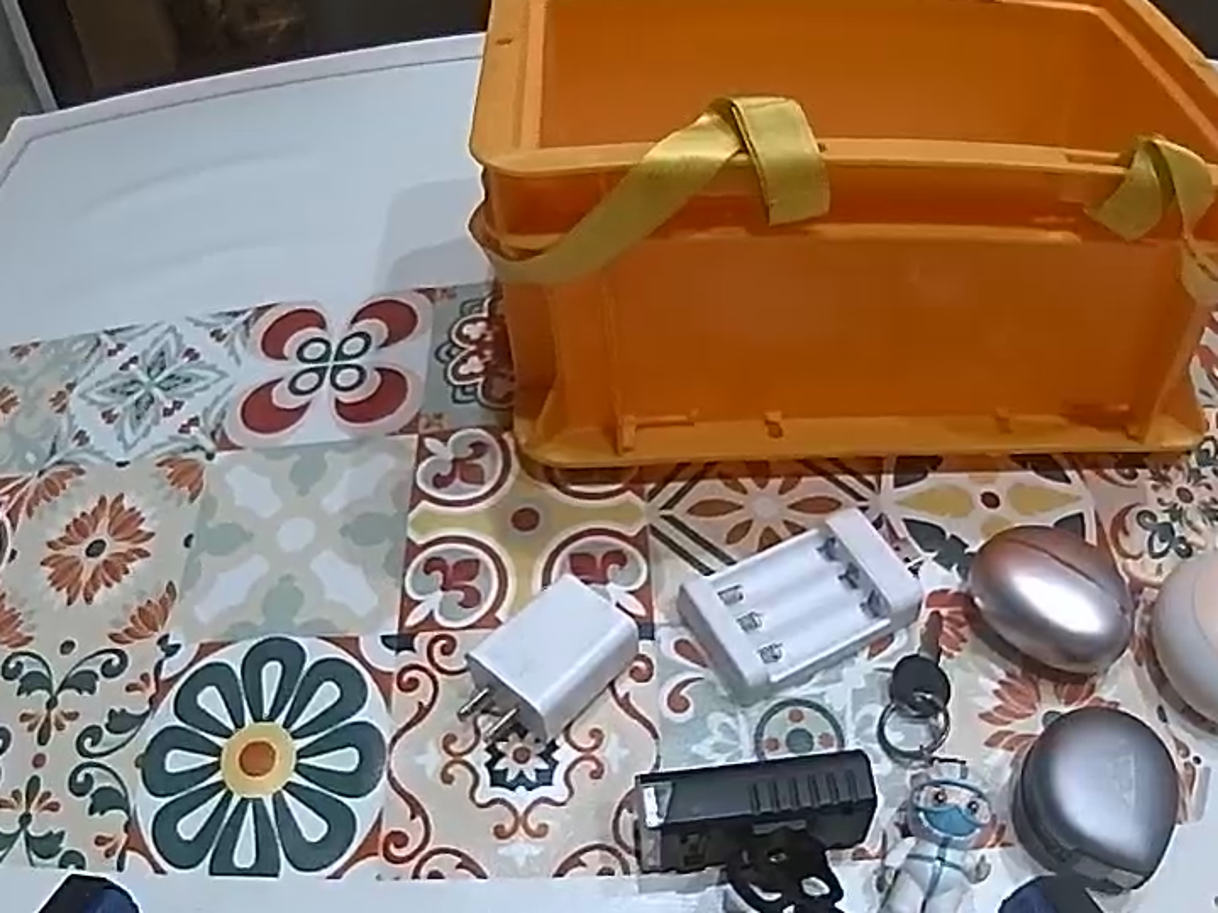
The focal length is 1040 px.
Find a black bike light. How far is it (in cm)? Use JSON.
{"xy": [758, 802], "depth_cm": 29.7}
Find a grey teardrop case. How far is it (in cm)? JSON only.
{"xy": [1088, 796], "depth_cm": 29.0}
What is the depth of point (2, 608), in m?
0.398
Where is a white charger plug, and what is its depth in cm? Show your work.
Location: (553, 658)
Edge pixels: (504, 625), (586, 707)
Size in the image = √((586 − 504)² + (707 − 625)²) = 116 px
True size ≈ 3.9 cm
Distance from the camera = focal length × true size ÷ size in the image = 1040 × 3.9 ÷ 116 = 35.0 cm
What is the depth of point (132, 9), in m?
1.074
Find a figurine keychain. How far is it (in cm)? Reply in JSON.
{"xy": [934, 844], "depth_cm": 29.5}
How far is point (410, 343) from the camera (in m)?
0.468
